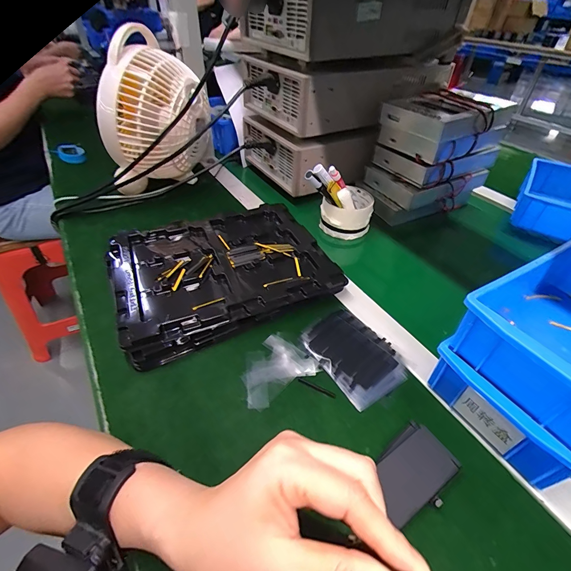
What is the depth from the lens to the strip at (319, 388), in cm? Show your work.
Edge pixels: (297, 378), (336, 397)
Physical size parallel to the image plane ≈ 4.5 cm
Apparent size = √((336 - 297)² + (397 - 378)²) = 43 px
Focal length ≈ 330 px
Distance from the camera = focal length · physical size / apparent size = 330 · 4.5 / 43 = 34.5 cm
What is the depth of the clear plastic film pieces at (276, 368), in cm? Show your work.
Edge pixels: (247, 407), (316, 360)
Physical size parallel to the image plane ≈ 9.1 cm
Apparent size = √((316 - 247)² + (407 - 360)²) = 83 px
Distance from the camera = focal length · physical size / apparent size = 330 · 9.1 / 83 = 36.2 cm
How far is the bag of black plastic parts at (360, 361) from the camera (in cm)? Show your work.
Edge pixels: (324, 317), (388, 394)
Physical size parallel to the image plane ≈ 11.4 cm
Apparent size = √((388 - 324)² + (394 - 317)²) = 100 px
Distance from the camera = focal length · physical size / apparent size = 330 · 11.4 / 100 = 37.6 cm
